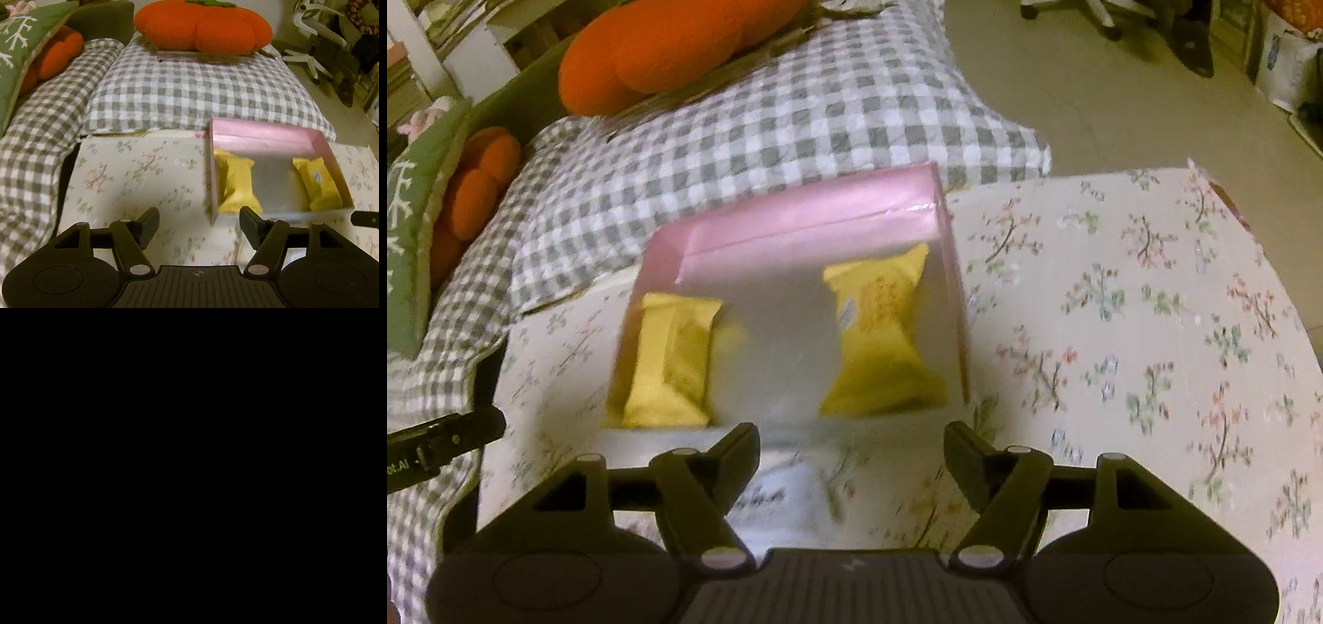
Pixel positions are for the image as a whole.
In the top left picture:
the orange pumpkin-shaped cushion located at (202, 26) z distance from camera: 36.8 cm
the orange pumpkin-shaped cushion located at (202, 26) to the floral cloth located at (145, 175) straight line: 32.3 cm
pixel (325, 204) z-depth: 27.1 cm
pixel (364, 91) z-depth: 126.7 cm
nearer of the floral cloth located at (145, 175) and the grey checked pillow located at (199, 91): the floral cloth
